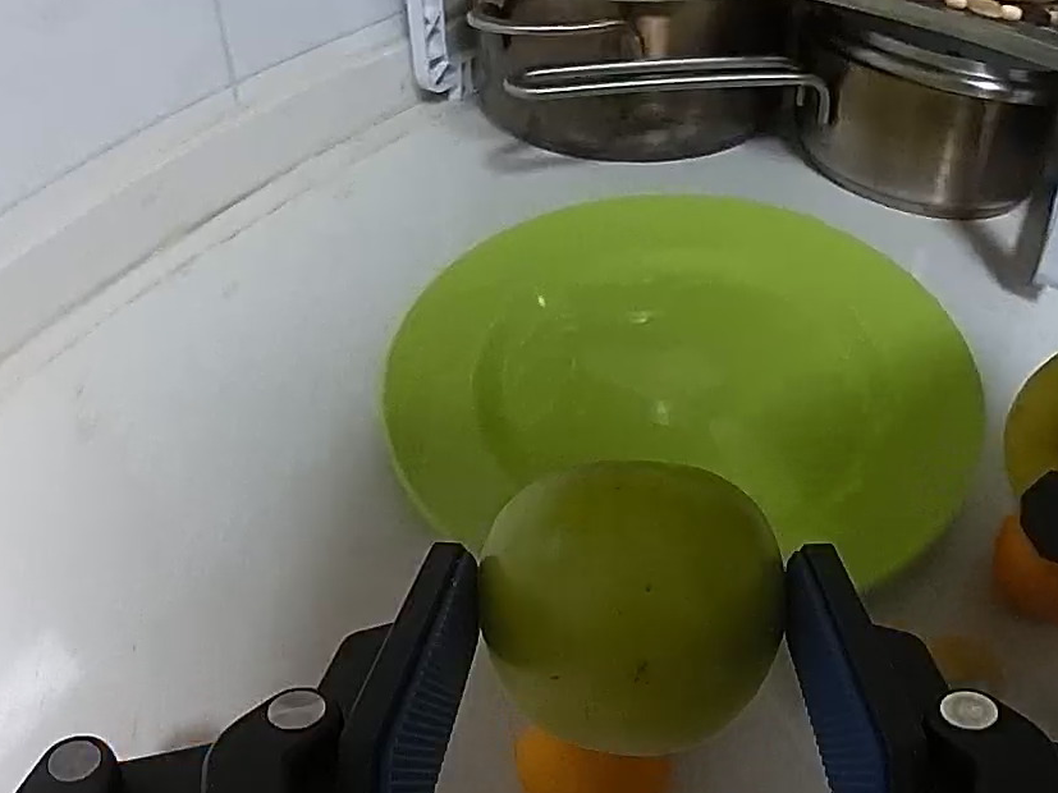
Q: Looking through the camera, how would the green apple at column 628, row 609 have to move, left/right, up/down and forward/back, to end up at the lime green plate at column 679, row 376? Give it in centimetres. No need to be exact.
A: 2 centimetres right, 3 centimetres up, 20 centimetres forward.
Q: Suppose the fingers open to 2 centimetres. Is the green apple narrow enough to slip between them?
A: No.
